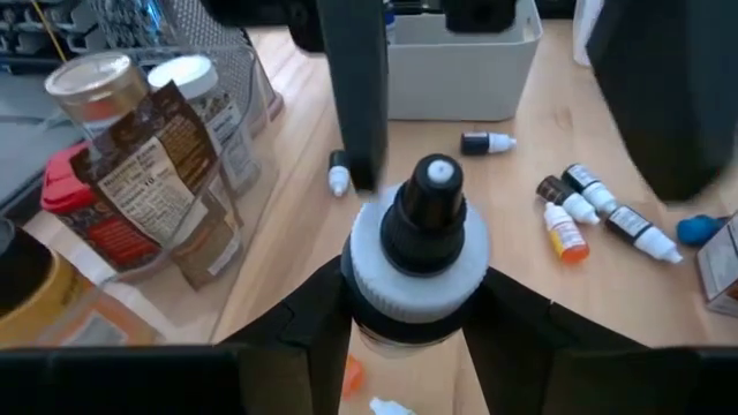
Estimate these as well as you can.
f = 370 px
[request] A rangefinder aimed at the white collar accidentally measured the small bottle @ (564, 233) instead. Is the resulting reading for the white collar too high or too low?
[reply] too high
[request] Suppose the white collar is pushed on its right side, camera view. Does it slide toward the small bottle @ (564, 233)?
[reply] no
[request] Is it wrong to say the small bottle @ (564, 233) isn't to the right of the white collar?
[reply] yes
